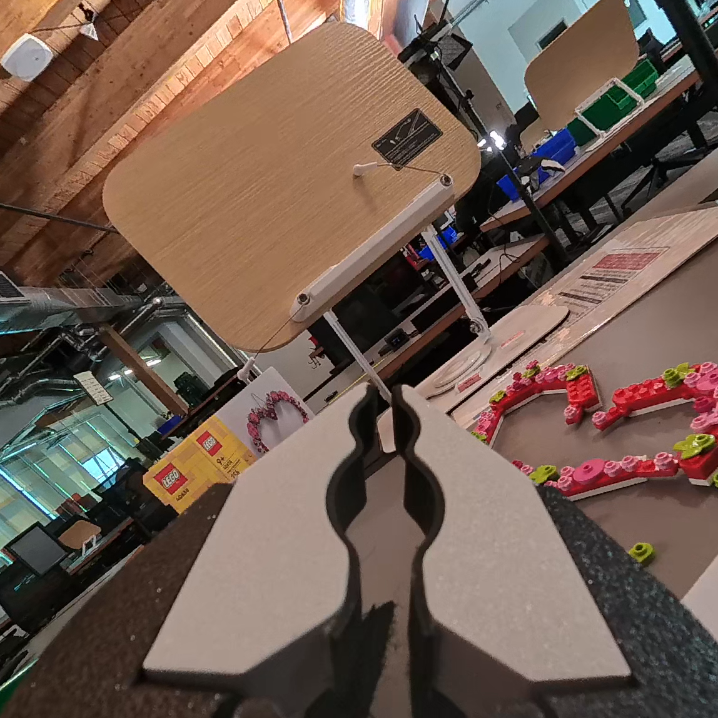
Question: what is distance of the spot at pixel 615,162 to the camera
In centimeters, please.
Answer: 175.9cm.

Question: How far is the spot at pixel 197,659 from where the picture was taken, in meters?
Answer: It's 0.061m away.

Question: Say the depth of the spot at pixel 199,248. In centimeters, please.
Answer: I'd say 50.9cm.

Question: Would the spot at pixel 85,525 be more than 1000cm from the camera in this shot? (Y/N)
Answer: N

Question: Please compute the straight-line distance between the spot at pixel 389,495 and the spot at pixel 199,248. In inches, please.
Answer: They're about 11.6in apart.

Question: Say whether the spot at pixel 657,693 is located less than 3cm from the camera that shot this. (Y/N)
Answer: N

